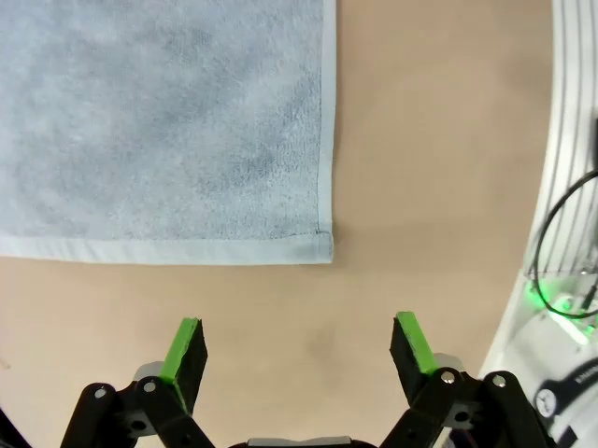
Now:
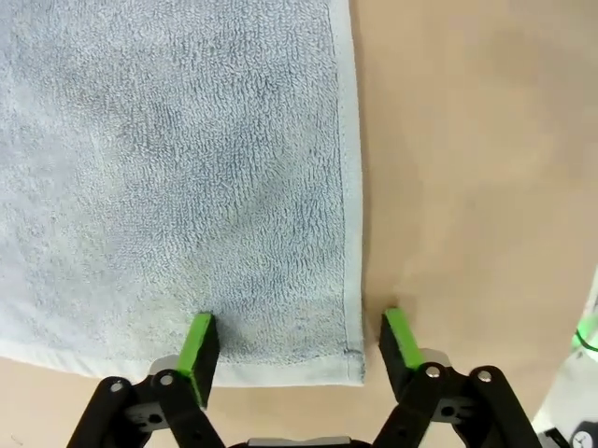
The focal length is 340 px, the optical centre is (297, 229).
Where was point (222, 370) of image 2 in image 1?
[214, 247]
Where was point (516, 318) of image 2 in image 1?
[461, 223]
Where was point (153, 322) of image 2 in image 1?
[164, 198]
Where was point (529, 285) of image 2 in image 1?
[471, 193]
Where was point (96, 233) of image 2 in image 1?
[130, 121]
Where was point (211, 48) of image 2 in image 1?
out of view
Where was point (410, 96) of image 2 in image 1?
[373, 35]
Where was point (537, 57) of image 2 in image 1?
[474, 17]
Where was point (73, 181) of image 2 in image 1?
[118, 80]
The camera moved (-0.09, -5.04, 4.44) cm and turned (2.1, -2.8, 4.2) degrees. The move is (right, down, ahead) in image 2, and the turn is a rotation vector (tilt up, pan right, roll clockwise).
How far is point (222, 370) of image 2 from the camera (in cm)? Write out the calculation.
Match in image 1: (214, 247)
Lens distortion: too large to triangulate
Estimated depth: about 15.8 cm
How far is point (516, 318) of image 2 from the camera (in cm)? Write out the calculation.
Match in image 1: (461, 223)
Lens distortion: too large to triangulate
Estimated depth: about 14.5 cm
